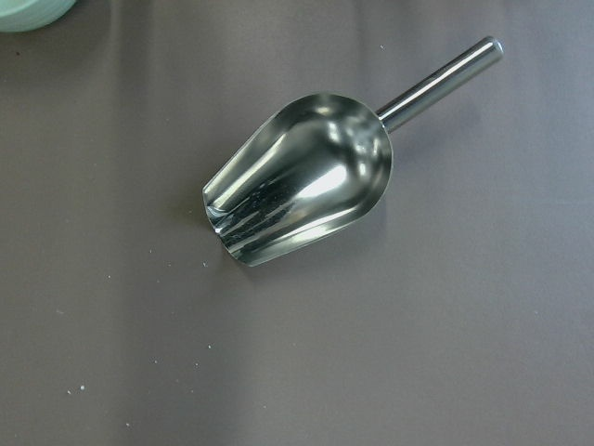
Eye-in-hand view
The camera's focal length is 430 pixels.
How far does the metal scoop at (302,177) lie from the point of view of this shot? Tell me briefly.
12.5 in or so.
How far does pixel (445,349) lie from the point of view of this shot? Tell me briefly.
13.0 in or so.
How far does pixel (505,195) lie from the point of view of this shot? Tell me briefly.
13.3 in or so.
